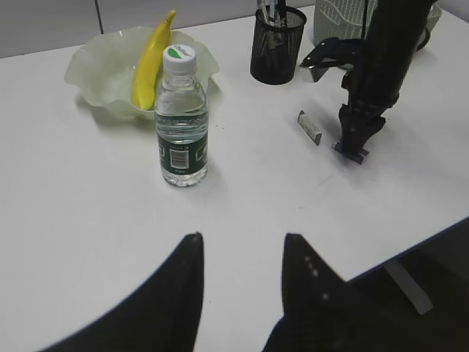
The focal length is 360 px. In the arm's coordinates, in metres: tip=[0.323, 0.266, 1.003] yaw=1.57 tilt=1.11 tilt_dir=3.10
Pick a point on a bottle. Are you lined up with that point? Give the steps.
Bottle: pixel (182, 121)
Going straight down, the gripper lands: below the picture
Gap right in the picture ≈ -0.047 m
Gap up in the picture ≈ 0.228 m
Picture right, in the arm's axes = (cos(yaw), sin(yaw)) = (cos(1.57), sin(1.57)) = (0.001, 1.000)
Picture up, in the arm's axes = (-sin(yaw), cos(yaw)) = (-1.000, 0.001)
Move = gap right × picture right + gap up × picture up = -0.047 × (0.001, 1.000) + 0.228 × (-1.000, 0.001) = (-0.228, -0.047) m
Goal = tip + move = (0.323, 0.266) + (-0.228, -0.047) = (0.095, 0.219) m
Length of the move = √((-0.228)² + (-0.047)²) = 0.233 m
Lined up (within 0.02 m)? 0.233 ≥ 0.02, so no
